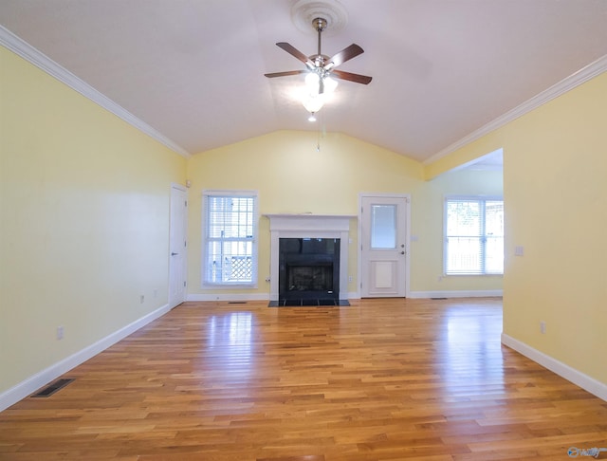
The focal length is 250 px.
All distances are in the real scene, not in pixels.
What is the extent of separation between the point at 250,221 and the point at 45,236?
2991mm

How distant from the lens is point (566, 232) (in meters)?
2.31

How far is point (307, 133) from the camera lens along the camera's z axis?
494 cm

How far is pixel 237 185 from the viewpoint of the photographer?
482cm

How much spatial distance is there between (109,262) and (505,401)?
3.91m

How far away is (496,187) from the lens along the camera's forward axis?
5.22 metres

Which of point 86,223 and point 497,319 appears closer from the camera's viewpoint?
point 86,223

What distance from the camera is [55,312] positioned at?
2197 millimetres

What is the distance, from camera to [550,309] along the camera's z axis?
246cm

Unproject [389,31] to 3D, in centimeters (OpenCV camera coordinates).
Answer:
(75, -173, 222)

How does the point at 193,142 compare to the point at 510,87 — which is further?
the point at 193,142

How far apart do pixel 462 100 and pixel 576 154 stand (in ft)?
3.97

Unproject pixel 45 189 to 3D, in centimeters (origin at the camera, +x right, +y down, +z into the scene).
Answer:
(-210, -34, 208)

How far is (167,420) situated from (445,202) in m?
5.45

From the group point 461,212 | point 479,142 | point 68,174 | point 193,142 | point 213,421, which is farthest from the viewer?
point 461,212

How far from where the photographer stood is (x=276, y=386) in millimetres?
2123

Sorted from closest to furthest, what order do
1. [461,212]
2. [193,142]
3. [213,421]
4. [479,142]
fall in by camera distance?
[213,421] < [479,142] < [193,142] < [461,212]

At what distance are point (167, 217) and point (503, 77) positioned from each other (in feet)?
14.9

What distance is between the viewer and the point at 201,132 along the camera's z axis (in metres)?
4.04

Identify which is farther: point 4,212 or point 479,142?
point 479,142

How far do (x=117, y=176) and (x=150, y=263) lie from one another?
1288 mm

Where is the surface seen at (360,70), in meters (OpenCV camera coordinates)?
(0.63, -1.77, 2.82)

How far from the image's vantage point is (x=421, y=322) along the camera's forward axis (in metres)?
3.69
